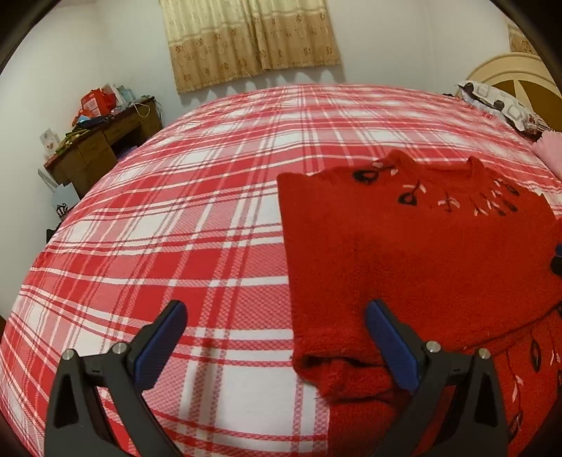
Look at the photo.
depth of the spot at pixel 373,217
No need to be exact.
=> The distance between the lens and the spot at pixel 373,217 is 15 centimeters.
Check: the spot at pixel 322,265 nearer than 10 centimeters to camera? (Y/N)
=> N
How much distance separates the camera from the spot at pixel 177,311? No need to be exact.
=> From where the picture was taken, the spot at pixel 177,311 is about 10 centimeters away.
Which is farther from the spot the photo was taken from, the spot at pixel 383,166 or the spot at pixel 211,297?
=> As for the spot at pixel 383,166 and the spot at pixel 211,297, the farther away is the spot at pixel 383,166.
